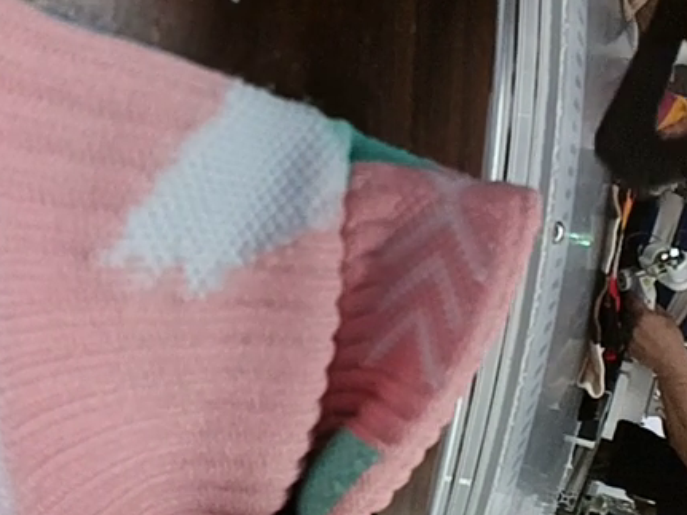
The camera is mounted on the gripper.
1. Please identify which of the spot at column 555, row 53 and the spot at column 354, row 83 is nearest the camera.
spot at column 354, row 83
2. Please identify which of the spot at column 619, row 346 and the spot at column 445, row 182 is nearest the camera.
spot at column 445, row 182
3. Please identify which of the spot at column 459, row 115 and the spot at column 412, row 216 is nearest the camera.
spot at column 412, row 216
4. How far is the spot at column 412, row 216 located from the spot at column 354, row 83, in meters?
0.029
